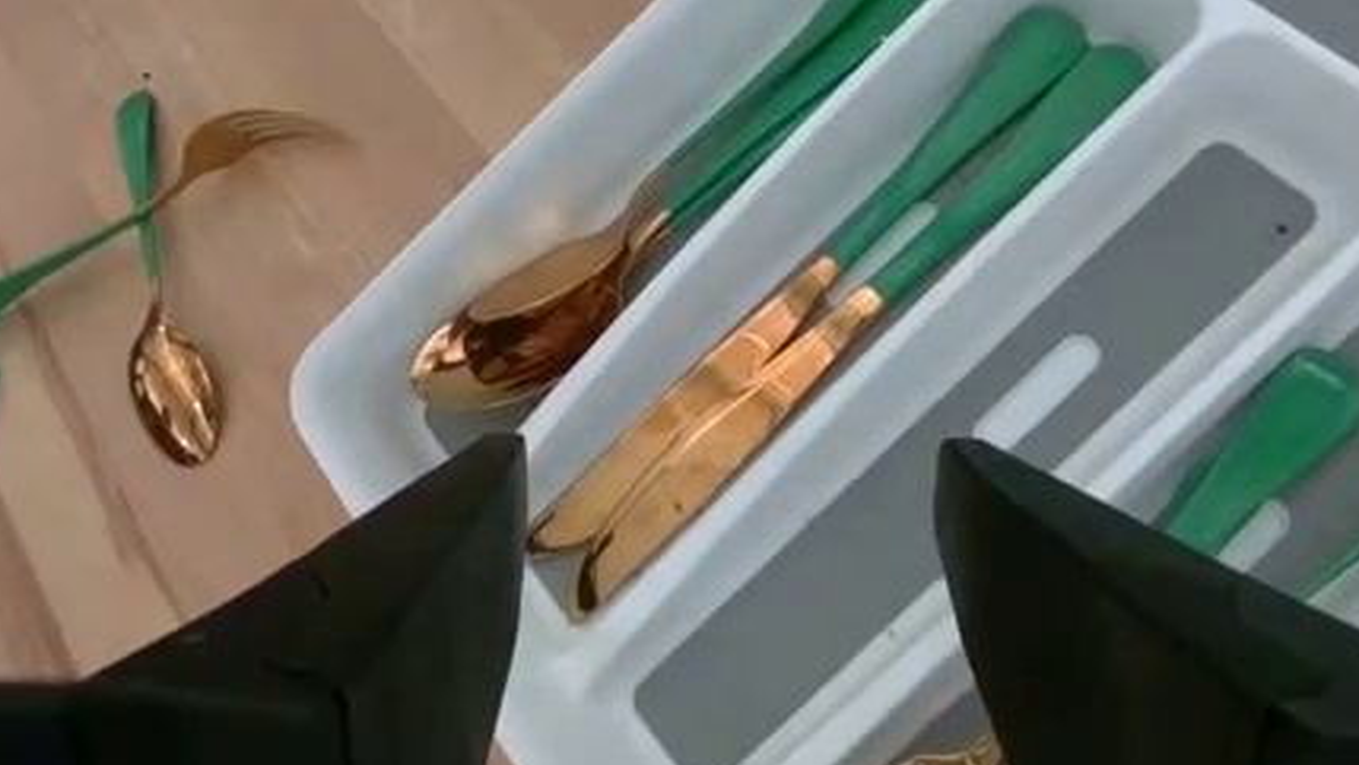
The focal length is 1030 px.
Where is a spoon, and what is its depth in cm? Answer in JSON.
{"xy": [173, 385], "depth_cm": 38.6}
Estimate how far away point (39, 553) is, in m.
0.387
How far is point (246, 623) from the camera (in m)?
0.064
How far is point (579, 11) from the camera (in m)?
0.375
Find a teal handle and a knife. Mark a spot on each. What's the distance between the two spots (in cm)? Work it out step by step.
Teal handle: pixel (1112, 71), depth ≈ 29.0 cm
Knife: pixel (722, 442), depth ≈ 30.4 cm
Offset across the image ≈ 15.3 cm
Depth offset = 30.4 - 29.0 = 1.4 cm
Distance = √(offset across the image² + depth offset²) = √(15.3² + 1.4²) = 15.4 cm
